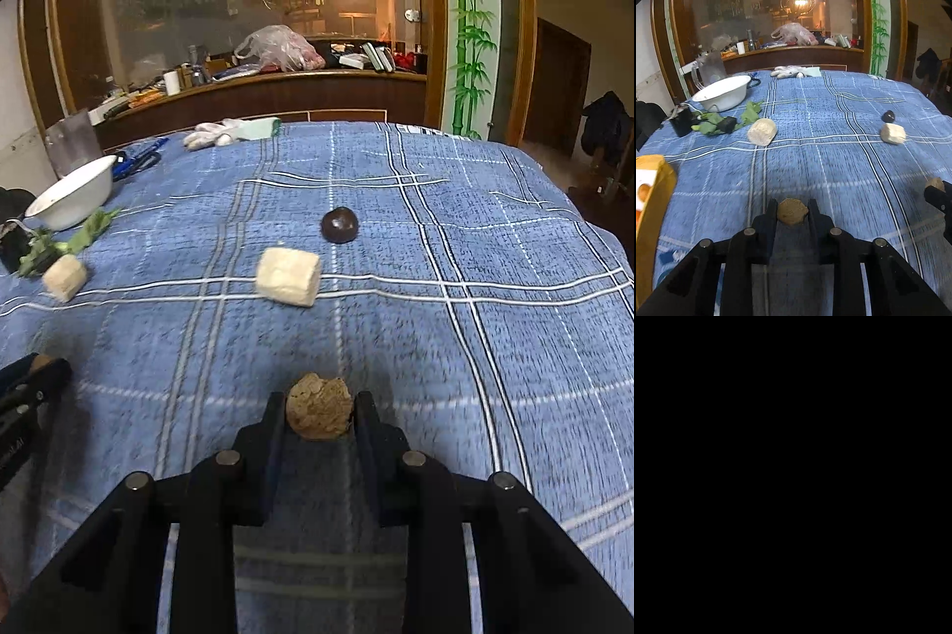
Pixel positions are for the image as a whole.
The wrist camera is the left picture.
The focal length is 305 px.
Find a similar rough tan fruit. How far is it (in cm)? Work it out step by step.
Location: (320, 413)
Opposite edges: (286, 401), (351, 413)
Size in the image = √((351 − 286)² + (413 − 401)²) = 66 px
Physical size ≈ 2.4 cm
Distance from the camera = focal length × physical size / size in the image = 305 × 2.4 / 66 = 11.1 cm
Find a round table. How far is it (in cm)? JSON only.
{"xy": [495, 207], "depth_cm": 21.1}
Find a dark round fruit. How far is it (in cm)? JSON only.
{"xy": [339, 225], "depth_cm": 18.8}
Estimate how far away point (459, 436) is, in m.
0.112
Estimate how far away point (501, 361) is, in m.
0.133
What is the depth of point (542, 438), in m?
0.104
